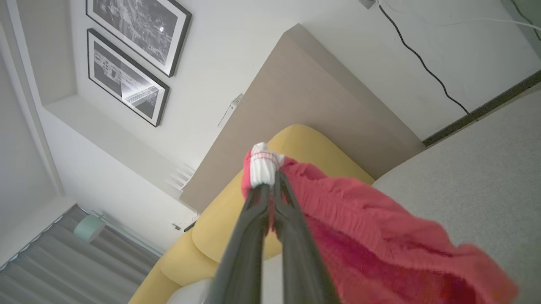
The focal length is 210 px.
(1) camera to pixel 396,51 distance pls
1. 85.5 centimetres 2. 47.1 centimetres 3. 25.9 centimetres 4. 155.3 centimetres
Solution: 1
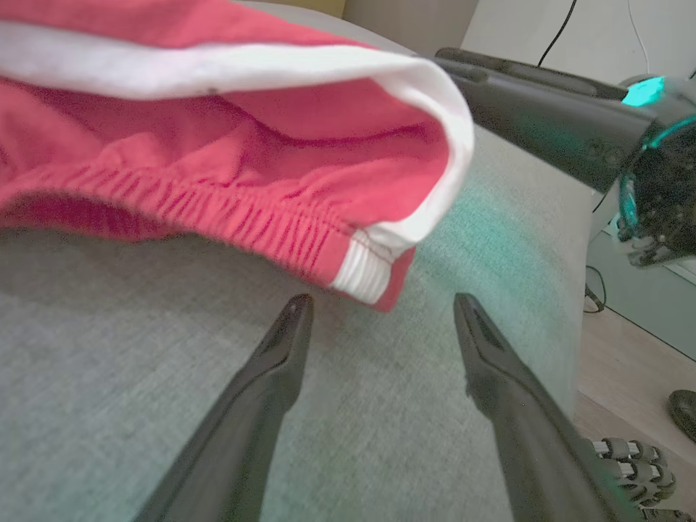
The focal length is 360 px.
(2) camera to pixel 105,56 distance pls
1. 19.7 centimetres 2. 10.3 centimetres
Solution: 2
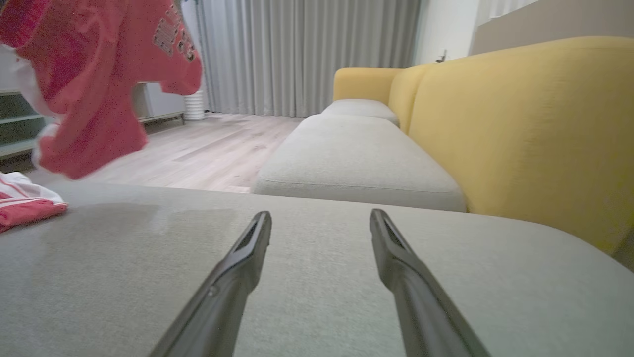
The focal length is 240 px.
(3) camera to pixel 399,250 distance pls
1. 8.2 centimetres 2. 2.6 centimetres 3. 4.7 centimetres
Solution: 1
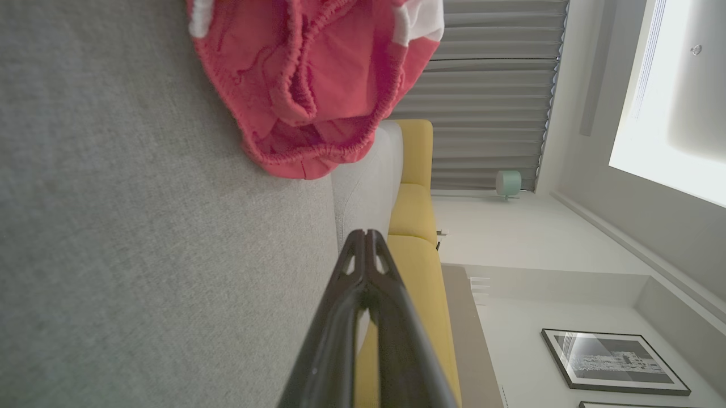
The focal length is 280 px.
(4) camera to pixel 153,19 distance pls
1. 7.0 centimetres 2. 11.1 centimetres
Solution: 2
